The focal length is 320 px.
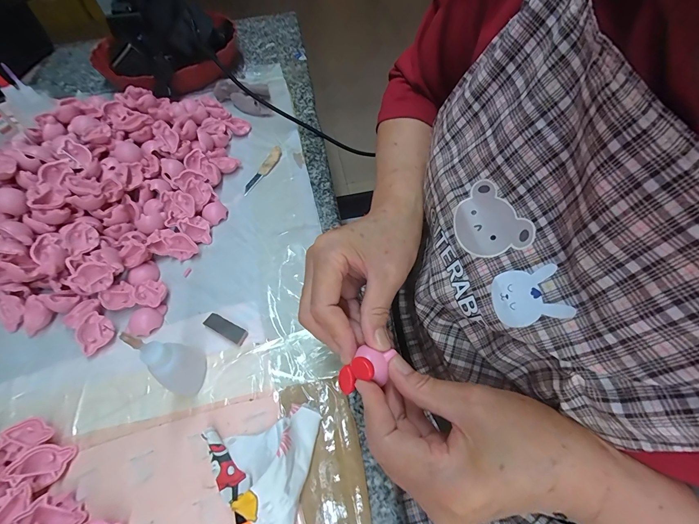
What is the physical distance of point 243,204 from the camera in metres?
0.391

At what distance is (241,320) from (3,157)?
0.311 metres

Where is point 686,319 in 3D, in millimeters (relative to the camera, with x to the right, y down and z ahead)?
(132, 22, 127)

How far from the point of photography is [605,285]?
15.0 cm

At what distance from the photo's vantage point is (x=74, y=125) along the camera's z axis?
0.388 metres

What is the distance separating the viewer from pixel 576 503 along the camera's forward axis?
0.163 m

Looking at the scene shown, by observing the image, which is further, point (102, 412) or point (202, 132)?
point (202, 132)

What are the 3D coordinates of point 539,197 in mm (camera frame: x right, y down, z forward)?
(107, -36, 183)

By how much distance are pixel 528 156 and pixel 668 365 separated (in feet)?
0.385

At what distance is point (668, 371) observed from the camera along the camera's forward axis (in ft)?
0.432

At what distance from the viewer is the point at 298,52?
63.3 cm

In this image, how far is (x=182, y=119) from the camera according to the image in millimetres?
445

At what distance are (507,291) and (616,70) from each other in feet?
0.368

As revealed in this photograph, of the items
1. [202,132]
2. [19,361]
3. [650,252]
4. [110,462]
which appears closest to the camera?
[650,252]

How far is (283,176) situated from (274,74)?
0.939ft

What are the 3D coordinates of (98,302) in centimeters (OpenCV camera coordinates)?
(-24.0, 3.9, 31.0)

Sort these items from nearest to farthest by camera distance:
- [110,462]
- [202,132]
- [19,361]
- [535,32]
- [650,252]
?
[650,252] < [535,32] < [110,462] < [19,361] < [202,132]

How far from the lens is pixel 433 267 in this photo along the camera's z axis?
0.234 meters

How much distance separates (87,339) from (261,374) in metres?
0.167

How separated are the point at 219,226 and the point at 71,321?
0.164 m

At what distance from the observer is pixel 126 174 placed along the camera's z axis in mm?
383

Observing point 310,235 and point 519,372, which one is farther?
point 310,235
